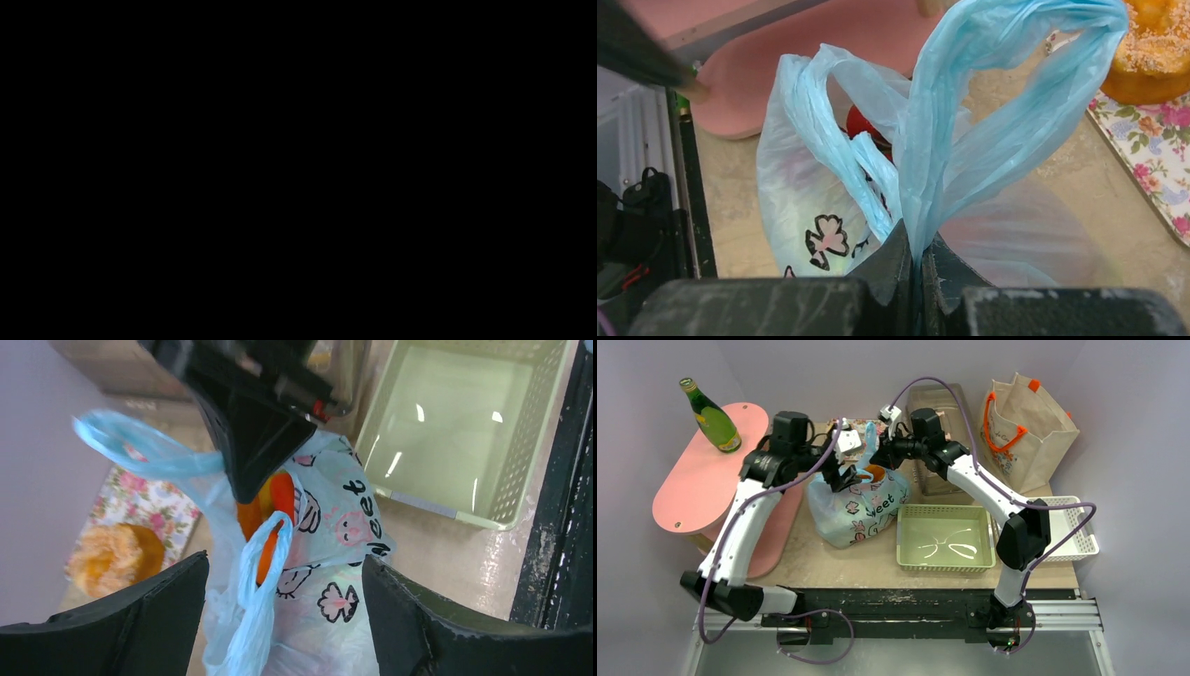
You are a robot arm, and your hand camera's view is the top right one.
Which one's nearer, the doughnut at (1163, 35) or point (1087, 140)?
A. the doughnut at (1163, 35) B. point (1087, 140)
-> A.
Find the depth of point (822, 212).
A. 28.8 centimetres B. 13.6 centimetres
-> A.
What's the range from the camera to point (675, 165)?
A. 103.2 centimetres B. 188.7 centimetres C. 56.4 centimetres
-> C.
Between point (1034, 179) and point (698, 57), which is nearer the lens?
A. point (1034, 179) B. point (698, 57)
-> A.
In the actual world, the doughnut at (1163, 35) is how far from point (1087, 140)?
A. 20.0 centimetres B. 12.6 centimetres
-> B.
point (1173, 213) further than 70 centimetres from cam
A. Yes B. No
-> B.
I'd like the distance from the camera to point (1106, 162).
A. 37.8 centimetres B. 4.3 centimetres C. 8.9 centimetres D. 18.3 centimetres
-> A.
